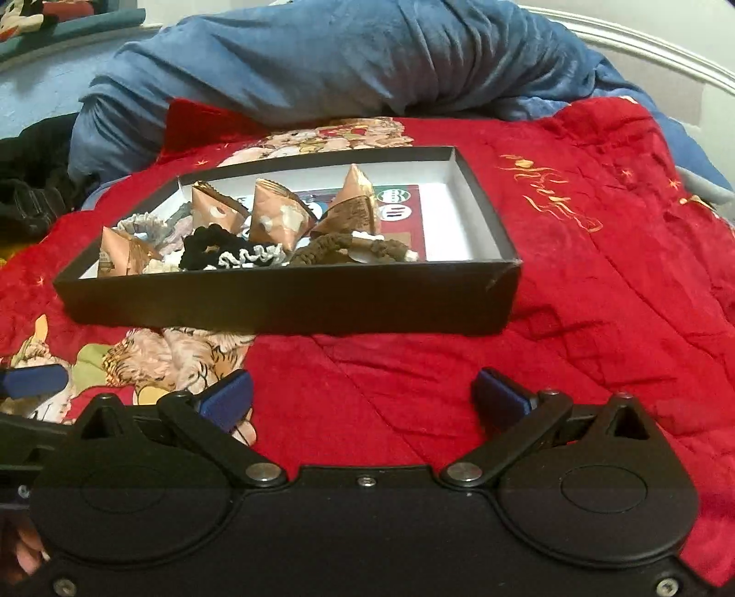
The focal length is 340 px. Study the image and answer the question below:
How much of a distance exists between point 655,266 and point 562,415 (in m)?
0.211

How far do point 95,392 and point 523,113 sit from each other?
2.607 feet

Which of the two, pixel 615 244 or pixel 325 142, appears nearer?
pixel 615 244

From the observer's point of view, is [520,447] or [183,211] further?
[183,211]

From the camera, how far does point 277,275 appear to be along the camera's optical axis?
0.158 meters

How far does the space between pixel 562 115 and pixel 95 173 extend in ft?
3.031

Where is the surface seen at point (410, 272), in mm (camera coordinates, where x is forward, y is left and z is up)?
(149, -20, 7)

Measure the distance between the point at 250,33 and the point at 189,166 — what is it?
0.295 m

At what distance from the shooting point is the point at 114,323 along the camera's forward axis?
19.7 cm

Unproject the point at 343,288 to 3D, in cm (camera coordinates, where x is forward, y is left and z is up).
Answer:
(15.8, 1.0, 0.0)

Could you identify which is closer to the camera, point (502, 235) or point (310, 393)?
point (310, 393)

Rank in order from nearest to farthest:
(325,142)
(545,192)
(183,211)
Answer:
(545,192) < (183,211) < (325,142)

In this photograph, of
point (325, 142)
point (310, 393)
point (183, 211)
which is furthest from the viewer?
point (325, 142)

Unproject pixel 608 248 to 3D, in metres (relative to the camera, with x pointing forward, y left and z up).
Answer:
(0.212, -0.186, 0.030)

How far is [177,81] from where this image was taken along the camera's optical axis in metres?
0.500

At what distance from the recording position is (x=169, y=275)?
165 millimetres

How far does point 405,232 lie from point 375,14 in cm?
50.4

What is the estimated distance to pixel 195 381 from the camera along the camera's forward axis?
5.91 inches

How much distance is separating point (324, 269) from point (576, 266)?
166 millimetres

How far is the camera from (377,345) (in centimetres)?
16.7

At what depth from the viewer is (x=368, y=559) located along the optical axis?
3.7 cm

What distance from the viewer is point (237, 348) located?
178mm

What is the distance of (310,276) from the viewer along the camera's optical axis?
156 millimetres
